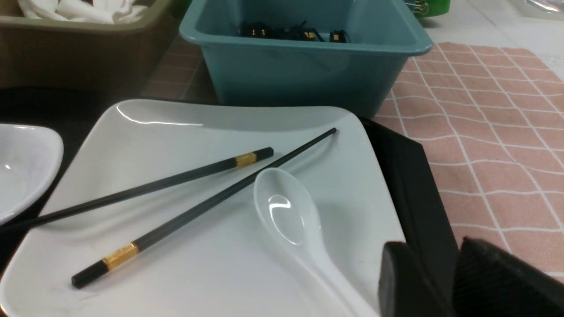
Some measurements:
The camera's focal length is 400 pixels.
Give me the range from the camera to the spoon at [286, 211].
31.6cm

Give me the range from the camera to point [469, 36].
64.9cm

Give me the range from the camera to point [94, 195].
31.5cm

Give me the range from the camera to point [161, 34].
44.3cm

